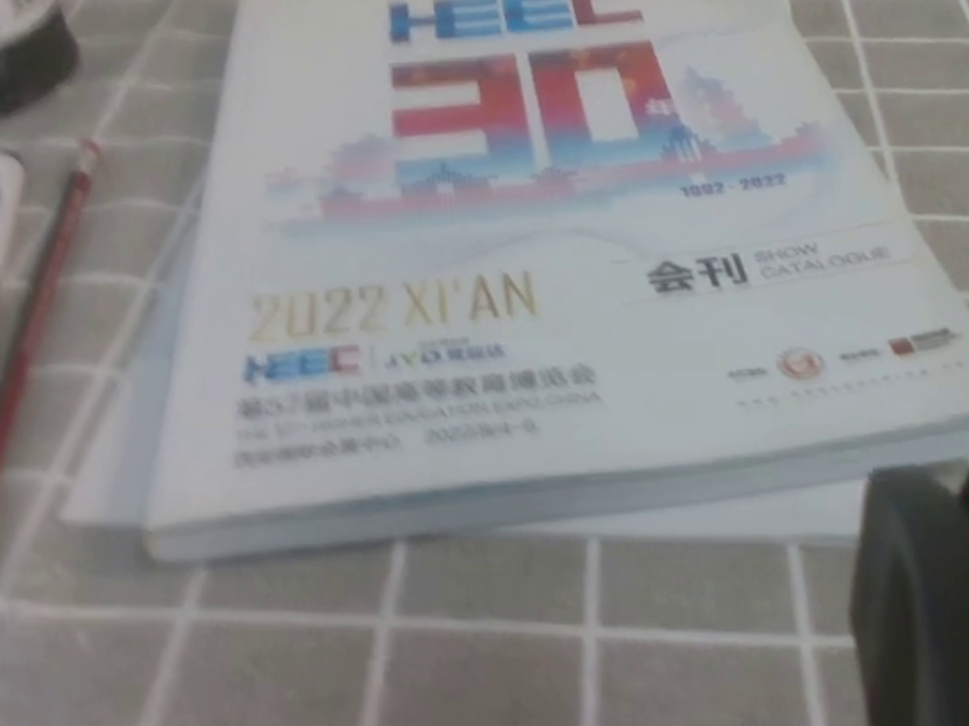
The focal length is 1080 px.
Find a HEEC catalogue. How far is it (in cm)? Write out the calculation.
Position in the image: (563, 218)
Opposite edges: (187, 270), (899, 196)
Span in pixels = sqrt((899 - 187)**2 + (270 - 196)**2) = 716 px
Actual span ~ 21.3 cm
Distance = focal length * actual span / span in pixels = 1080 * 21.3 / 716 = 32.1 cm
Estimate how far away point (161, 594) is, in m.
0.260
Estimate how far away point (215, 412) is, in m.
0.281
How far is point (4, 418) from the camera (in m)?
0.302
